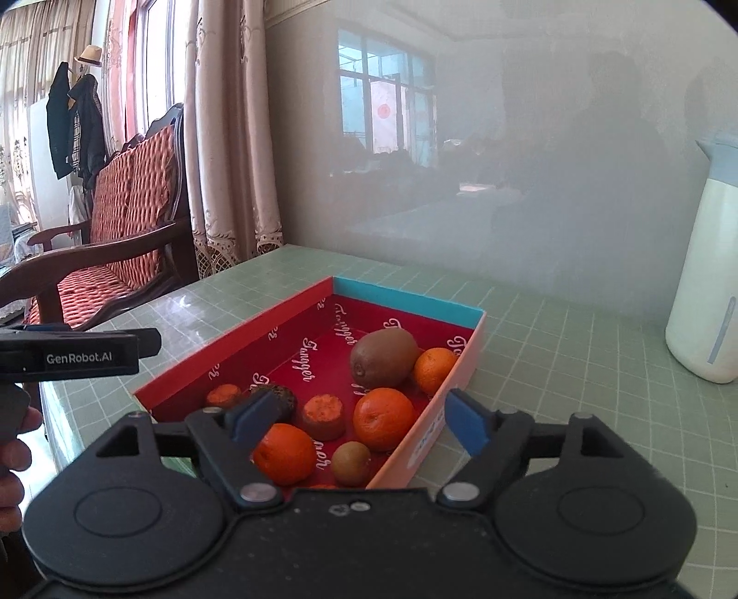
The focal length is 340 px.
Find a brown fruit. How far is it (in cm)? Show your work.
Position in the image: (383, 358)
Edges: (350, 363), (420, 353)
Size in the image = √((420 - 350)² + (363 - 353)²) = 71 px
Real size ≈ 5.5 cm
Distance = focal length · real size / size in the image = 340 · 5.5 / 71 = 26.3 cm
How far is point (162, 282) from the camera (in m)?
0.761
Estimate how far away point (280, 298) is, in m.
0.445
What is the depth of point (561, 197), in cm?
38.1
